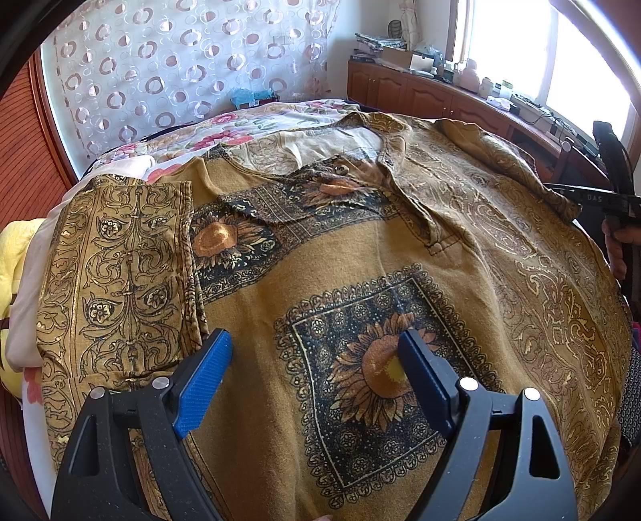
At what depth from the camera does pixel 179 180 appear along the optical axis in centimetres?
19.3

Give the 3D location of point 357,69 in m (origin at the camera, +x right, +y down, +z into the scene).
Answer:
(0.343, -1.581, 1.461)

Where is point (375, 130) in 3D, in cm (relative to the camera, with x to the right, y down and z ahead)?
(7.9, -17.9, 27.3)

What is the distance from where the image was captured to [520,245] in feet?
0.504

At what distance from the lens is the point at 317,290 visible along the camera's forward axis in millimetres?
125

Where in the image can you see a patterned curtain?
(180, 72)

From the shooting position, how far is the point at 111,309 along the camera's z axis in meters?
0.117

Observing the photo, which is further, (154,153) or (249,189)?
(154,153)

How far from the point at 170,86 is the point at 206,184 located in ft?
5.784

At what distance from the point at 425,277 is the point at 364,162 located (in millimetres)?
128

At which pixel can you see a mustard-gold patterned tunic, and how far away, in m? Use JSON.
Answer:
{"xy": [361, 261], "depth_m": 0.137}

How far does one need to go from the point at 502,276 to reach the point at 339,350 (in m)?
0.128

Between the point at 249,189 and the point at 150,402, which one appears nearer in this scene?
the point at 150,402

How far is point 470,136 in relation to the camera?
0.796ft

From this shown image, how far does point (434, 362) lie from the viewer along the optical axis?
8.0cm

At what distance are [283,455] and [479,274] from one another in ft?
0.457

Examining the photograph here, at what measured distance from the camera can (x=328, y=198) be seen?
0.558ft

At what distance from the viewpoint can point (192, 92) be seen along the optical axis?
49.08 inches

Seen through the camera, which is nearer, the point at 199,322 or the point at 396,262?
the point at 199,322
